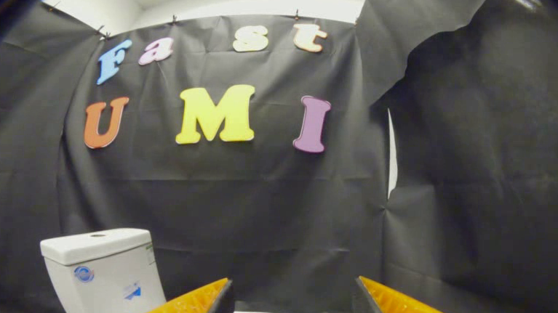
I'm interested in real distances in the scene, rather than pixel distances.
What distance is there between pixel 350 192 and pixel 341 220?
6.12 inches

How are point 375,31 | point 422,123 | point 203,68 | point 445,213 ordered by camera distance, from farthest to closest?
point 203,68 > point 375,31 > point 422,123 > point 445,213

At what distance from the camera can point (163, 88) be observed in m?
1.111

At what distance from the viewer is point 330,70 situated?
3.838 feet

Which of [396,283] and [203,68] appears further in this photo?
[203,68]

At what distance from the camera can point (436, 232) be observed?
593 millimetres

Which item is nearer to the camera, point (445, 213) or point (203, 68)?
point (445, 213)

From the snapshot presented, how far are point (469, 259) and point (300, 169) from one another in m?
0.839

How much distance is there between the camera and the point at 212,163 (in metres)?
1.079

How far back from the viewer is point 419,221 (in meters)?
0.688

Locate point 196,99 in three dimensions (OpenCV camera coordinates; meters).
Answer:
(-0.418, -0.347, 1.116)

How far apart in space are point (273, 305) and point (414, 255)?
823 millimetres

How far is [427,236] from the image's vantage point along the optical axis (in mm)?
630

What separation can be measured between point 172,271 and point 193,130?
85.0 cm

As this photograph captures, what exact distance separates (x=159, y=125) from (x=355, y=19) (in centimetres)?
142.7

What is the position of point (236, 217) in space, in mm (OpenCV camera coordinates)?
(-204, 325, 1065)

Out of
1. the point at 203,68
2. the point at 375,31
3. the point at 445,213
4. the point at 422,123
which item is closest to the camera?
the point at 445,213

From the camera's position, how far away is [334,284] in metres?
0.974

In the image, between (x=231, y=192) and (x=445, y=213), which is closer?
(x=445, y=213)

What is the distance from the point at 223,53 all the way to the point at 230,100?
361mm

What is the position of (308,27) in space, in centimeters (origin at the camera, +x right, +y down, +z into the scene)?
(15.7, -93.8, 123.3)

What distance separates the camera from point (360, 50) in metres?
1.147

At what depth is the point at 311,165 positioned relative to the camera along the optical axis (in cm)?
110.9
